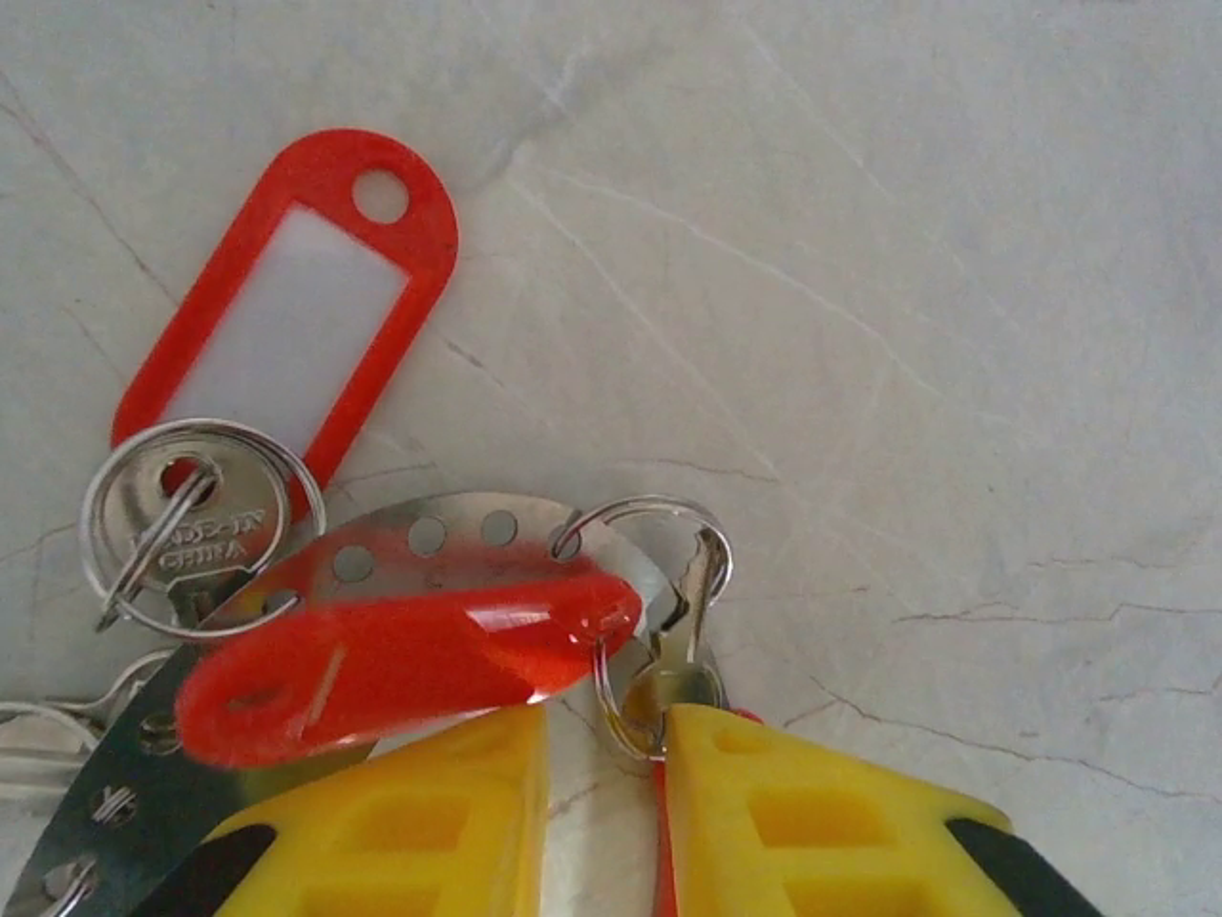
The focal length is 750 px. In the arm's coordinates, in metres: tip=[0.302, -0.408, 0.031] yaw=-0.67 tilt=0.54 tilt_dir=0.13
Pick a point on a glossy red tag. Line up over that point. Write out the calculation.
Glossy red tag: pixel (401, 661)
Going straight down, the gripper lands at: (585, 723)
Gap right in the image ≈ -0.025 m
Gap up in the image ≈ 0.016 m
Image right, in the arm's axes = (cos(yaw), sin(yaw)) = (cos(-0.67), sin(-0.67)) = (0.784, -0.621)
Image up, in the arm's axes = (-sin(yaw), cos(yaw)) = (0.621, 0.784)
Move = gap right * image right + gap up * image up = -0.025 * (0.784, -0.621) + 0.016 * (0.621, 0.784) = (-0.010, 0.028) m
New position = tip + move = (0.302, -0.408) + (-0.010, 0.028) = (0.292, -0.380) m
Distance to move = sqrt((-0.010)^2 + 0.028^2) = 0.030 m
Lined up before the move (within 0.02 m)? 0.030 >= 0.02, so no
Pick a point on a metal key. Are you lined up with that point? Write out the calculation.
Metal key: pixel (684, 642)
Going straight down, the gripper lands at: (585, 723)
Gap right in the image ≈ 0.013 m
Gap up in the image ≈ 0.010 m
Image right, in the arm's axes = (cos(yaw), sin(yaw)) = (cos(-0.67), sin(-0.67)) = (0.784, -0.621)
Image up, in the arm's axes = (-sin(yaw), cos(yaw)) = (0.621, 0.784)
Move = gap right * image right + gap up * image up = 0.013 * (0.784, -0.621) + 0.010 * (0.621, 0.784) = (0.016, 0.000) m
New position = tip + move = (0.302, -0.408) + (0.016, 0.000) = (0.318, -0.408) m
Distance to move = sqrt(0.016^2 + 0.000^2) = 0.016 m
Lined up (within 0.02 m)? 0.016 < 0.02, so yes
